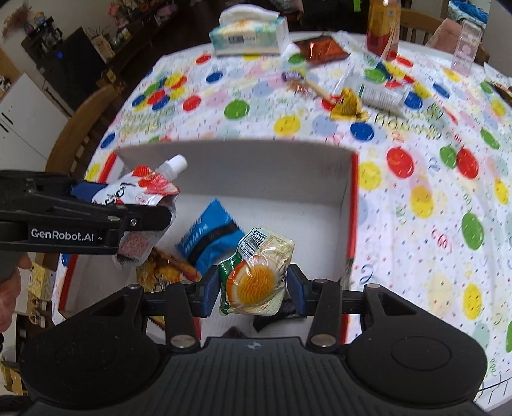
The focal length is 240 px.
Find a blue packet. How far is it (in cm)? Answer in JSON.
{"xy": [214, 236], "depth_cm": 25.9}
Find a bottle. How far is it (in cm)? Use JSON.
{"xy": [383, 36], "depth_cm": 32.4}
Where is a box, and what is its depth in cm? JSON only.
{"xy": [297, 189], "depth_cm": 26.7}
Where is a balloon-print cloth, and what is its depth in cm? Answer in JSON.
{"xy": [434, 233], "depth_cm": 23.7}
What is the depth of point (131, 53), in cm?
205.0
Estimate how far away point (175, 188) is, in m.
0.183
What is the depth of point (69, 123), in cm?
50.1
